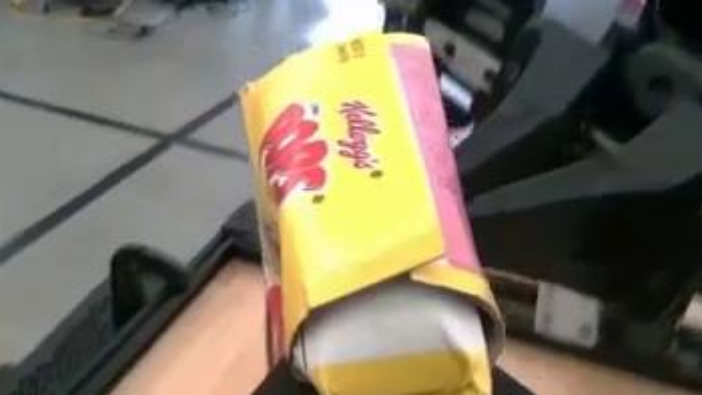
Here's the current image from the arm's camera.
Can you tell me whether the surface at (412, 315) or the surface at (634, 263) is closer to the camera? surface at (412, 315)
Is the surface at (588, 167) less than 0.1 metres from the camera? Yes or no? No.
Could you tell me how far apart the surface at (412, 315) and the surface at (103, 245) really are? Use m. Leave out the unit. 2.121
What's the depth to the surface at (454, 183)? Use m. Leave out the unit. 0.096
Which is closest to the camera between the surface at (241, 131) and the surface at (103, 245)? surface at (103, 245)
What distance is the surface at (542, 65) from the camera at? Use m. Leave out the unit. 0.185
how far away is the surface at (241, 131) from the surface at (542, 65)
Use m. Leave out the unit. 2.776
